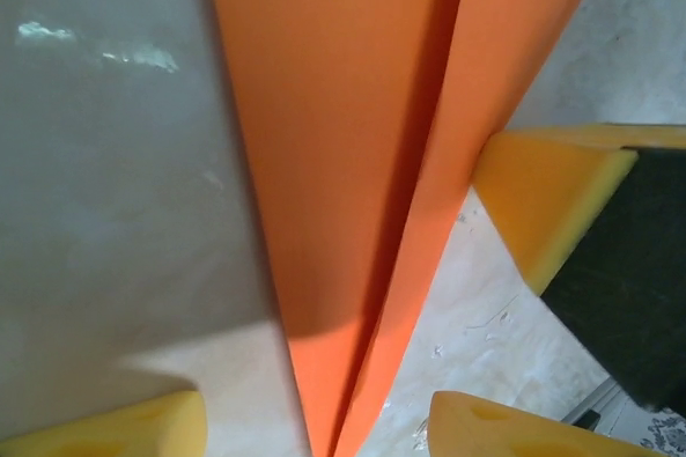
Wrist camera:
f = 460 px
Please estimate the fingertips' distance from the orange paper sheet at (377, 73). I need it in meters. 0.069
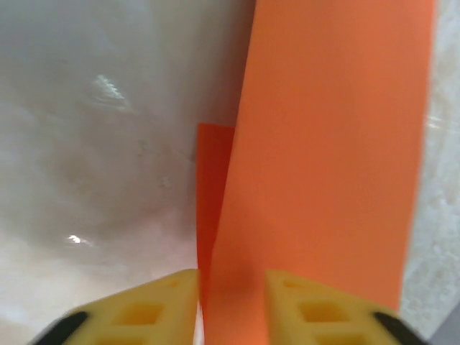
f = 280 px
Please estimate the fingertips' distance from the orange paper at (318, 204). I need it in meters. 0.057
